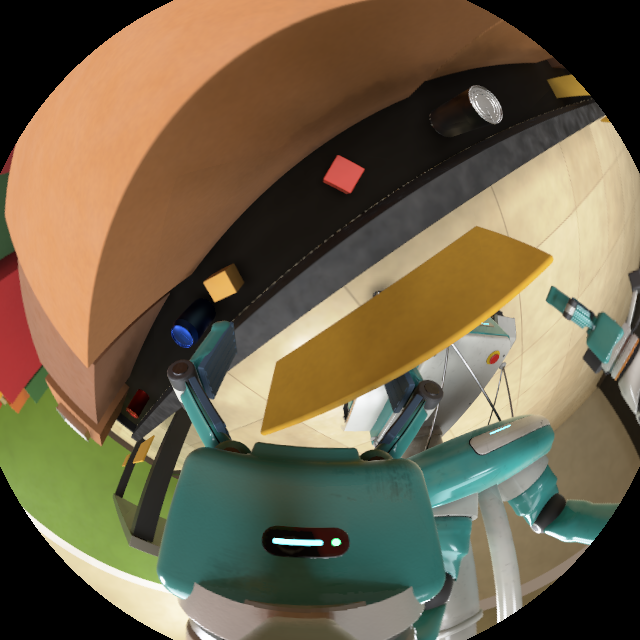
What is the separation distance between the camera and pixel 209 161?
0.374ft

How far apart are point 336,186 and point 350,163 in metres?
0.05

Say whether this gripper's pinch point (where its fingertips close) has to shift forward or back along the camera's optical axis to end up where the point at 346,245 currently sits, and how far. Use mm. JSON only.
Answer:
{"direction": "forward", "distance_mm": 161}

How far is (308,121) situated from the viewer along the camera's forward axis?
160 mm

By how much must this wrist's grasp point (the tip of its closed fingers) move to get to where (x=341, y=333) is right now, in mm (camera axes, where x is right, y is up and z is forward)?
(23, 6, 23)

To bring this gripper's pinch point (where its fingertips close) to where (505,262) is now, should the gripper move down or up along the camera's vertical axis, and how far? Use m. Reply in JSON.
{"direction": "up", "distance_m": 0.049}

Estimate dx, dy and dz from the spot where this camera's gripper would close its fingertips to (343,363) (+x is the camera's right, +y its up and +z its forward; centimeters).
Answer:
(2.2, -1.2, -0.4)

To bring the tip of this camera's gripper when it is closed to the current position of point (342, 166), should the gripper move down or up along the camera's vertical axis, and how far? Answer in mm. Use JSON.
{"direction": "up", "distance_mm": 258}

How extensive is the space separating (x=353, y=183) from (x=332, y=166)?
44mm

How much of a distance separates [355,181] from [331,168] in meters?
0.04

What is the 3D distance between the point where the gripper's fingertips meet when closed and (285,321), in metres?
0.24

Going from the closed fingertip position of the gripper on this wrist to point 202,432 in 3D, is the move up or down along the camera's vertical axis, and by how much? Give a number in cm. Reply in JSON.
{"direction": "down", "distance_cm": 2.9}

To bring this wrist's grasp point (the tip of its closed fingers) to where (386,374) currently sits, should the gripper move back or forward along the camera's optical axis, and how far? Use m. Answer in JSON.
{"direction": "back", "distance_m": 0.034}

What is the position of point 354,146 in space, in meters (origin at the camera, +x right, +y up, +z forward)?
(0.062, 0.312, 0.288)

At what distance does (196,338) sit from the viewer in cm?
38.0

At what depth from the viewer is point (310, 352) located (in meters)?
0.17

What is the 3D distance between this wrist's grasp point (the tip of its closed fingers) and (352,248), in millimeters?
211

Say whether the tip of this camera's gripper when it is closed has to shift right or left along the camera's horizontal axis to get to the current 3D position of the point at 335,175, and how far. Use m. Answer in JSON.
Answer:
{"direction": "right", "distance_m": 0.032}

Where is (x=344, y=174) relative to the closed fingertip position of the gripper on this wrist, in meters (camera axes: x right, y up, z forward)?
(0.046, 0.246, 0.145)

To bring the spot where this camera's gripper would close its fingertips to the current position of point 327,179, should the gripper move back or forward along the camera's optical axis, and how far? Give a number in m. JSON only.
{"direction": "forward", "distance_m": 0.150}
